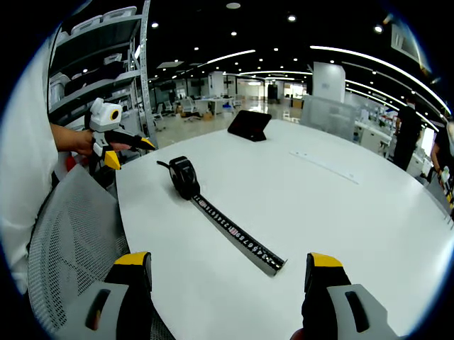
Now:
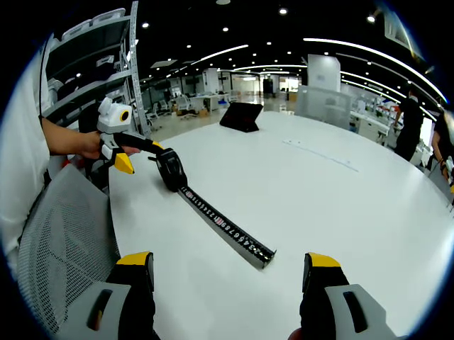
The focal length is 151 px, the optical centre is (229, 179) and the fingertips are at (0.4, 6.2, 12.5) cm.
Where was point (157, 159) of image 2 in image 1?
[171, 167]
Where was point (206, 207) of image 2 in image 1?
[220, 217]
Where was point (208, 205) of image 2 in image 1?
[222, 215]
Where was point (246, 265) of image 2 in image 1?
[259, 273]
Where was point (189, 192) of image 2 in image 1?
[203, 201]
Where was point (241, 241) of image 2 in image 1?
[255, 251]
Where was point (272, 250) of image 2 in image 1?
[283, 259]
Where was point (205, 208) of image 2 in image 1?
[219, 218]
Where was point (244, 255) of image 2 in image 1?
[257, 263]
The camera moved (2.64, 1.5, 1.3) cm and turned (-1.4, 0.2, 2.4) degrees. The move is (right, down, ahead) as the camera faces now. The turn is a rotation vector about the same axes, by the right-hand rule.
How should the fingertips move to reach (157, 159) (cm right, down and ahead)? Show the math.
In image 1: (171, 167)
Lens distortion: too large to triangulate
Estimated depth ≈ 30.6 cm
Right of the camera ≈ -15.8 cm
Down from the camera ≈ -4.5 cm
From the fingertips = (right, down, depth) − fingertips = (-15.8, -4.5, 30.6) − (0.4, 6.2, 12.5) = (-16.2, -10.7, 18.1) cm
Between the fingers? no
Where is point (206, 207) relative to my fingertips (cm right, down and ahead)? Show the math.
In image 1: (220, 217)
Lens distortion: small
Without the rotation = (220, 217) rotated by (1.4, -0.2, -2.4) degrees = (221, 213)
Shift in x = 221 − 206 = 15 px
Pixels from centre = 221 − 229 = -8 px
Depth = (focal length × move right − pixels from centre × move ahead) ÷ shift = (151 × 2.64 − (-8) × 1.3) ÷ 15 = (398.64 − (-10.4)) ÷ 15 = 409.04 ÷ 15 = 27.3 cm
Right of the camera = (x − centre x) × depth ÷ focal length = (206 − 229) × 27.3 ÷ 151 = -4.2 cm
Down from the camera = (y − centre y) × depth ÷ focal length = (207 − 179) × 27.3 ÷ 151 = 5.1 cm
From the fingertips = (right, down, depth) − fingertips = (-4.2, 5.1, 27.3) − (0.4, 6.2, 12.5) = (-4.6, -1.1, 14.8) cm
Between the fingers? no
